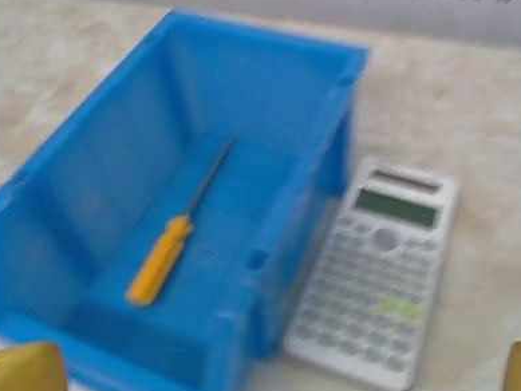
Question: In image pixels, stepping by dx = x of the screwdriver seen at (180, 225) minus x of the calculator seen at (377, 272) moves you which way, left or right?
Answer: left

Question: In a mirror-image copy of this picture, where would the calculator seen at (377, 272) be relative to the screwdriver seen at (180, 225): left or right?
Answer: left

